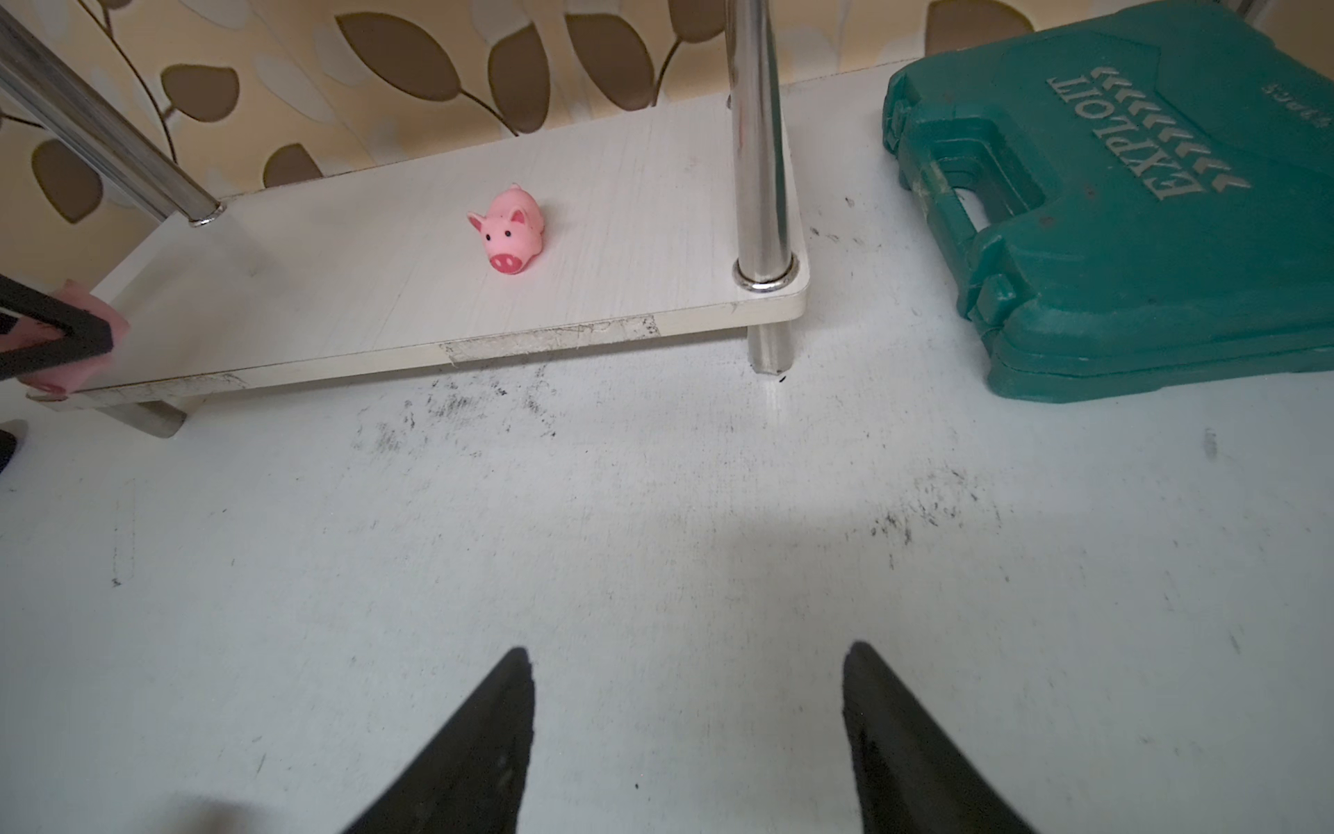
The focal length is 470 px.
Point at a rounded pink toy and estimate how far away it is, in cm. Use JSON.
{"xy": [511, 227], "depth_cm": 26.5}
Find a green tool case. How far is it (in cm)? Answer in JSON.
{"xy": [1137, 134], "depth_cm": 23.2}
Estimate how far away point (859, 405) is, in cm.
25.7
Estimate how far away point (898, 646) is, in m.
0.192
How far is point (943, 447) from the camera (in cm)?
23.3
